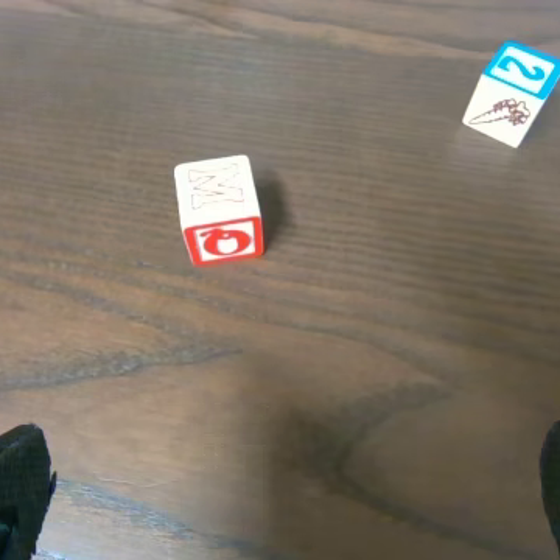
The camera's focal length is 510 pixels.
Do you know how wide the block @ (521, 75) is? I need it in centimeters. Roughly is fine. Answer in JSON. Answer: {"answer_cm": 3}
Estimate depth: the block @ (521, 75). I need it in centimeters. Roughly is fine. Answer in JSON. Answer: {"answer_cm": 22}
